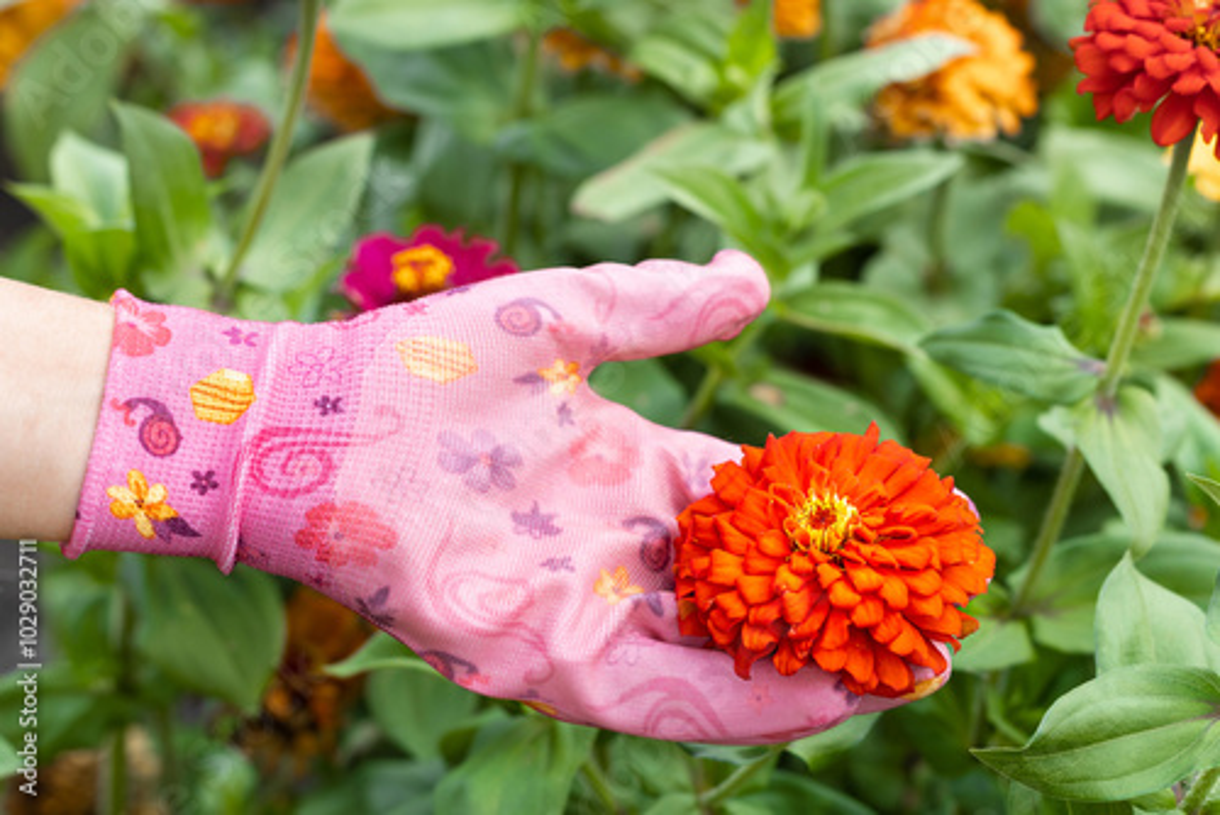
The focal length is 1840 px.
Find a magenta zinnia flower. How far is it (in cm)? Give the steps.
Location: (418, 267)
Edge pixels: (340, 281), (516, 264)
Span in pixels = sqrt((516 - 340)**2 + (281 - 264)**2) = 177 px
Real span ~ 4.9 cm
Distance from the camera = focal length * real span / span in pixels = 1840 * 4.9 / 177 = 50.9 cm
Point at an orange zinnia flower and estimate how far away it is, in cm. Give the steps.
Location: (833, 560)
Edge pixels: (679, 545), (989, 577)
Span in pixels = sqrt((989 - 679)**2 + (577 - 545)**2) = 312 px
Real span ~ 7.0 cm
Distance from the camera = focal length * real span / span in pixels = 1840 * 7.0 / 312 = 41.3 cm
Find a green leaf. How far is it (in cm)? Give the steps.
Location: (862, 76)
Edge pixels: (777, 106), (967, 42)
Span in pixels = sqrt((967 - 777)**2 + (106 - 42)**2) = 200 px
Real span ~ 6.9 cm
Distance from the camera = focal length * real span / span in pixels = 1840 * 6.9 / 200 = 63.5 cm
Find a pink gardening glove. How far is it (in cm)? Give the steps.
Location: (455, 486)
Edge pixels: (111, 376), (886, 706)
Span in pixels = sqrt((886 - 111)**2 + (706 - 376)**2) = 842 px
Real span ~ 20.5 cm
Distance from the camera = focal length * real span / span in pixels = 1840 * 20.5 / 842 = 44.8 cm
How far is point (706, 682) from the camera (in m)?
0.43
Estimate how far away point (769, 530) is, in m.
0.41
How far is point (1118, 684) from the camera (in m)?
0.42
